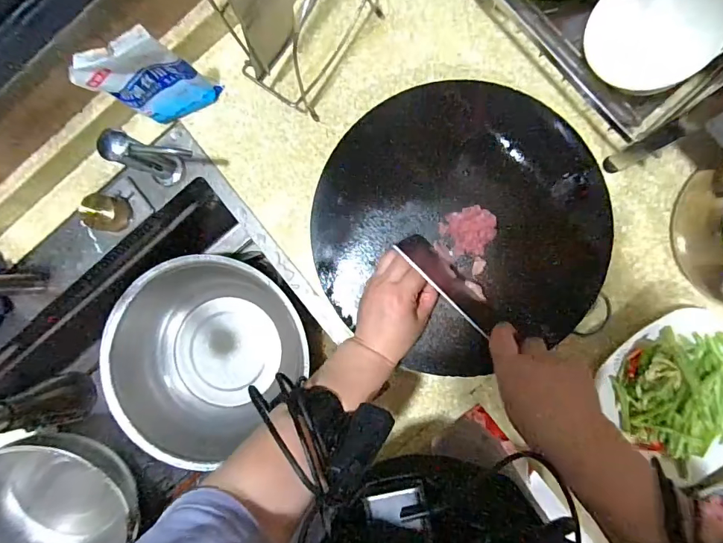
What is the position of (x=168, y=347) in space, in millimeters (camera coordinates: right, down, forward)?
(-346, 137, 786)

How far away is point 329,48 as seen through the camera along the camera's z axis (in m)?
0.56

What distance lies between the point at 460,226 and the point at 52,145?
0.52m

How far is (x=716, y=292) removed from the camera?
469 millimetres

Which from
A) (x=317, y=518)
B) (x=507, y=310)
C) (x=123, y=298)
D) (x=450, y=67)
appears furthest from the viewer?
(x=123, y=298)

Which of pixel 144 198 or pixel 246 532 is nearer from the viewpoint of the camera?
pixel 246 532

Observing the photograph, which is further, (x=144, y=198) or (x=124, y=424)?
(x=124, y=424)

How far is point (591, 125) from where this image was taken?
52.2 centimetres

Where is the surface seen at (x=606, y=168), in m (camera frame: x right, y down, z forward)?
(0.305, -0.128, 0.523)

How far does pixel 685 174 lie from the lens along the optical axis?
51.0cm

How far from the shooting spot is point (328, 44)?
565mm

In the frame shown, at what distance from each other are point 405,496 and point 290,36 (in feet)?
1.68

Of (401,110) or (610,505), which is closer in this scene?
(610,505)

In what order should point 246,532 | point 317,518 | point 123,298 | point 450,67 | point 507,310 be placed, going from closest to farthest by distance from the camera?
point 246,532
point 317,518
point 507,310
point 450,67
point 123,298

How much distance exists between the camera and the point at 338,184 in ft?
1.74

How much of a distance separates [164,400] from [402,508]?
55.9cm

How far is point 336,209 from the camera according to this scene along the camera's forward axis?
53.2 centimetres

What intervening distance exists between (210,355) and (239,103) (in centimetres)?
44.7

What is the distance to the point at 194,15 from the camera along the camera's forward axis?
1.749 feet

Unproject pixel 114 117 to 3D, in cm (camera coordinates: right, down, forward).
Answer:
(-32.6, -20.4, 58.3)

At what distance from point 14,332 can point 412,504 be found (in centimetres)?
60.4

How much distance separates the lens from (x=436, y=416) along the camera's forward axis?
0.55 metres

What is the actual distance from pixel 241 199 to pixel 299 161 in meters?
0.09
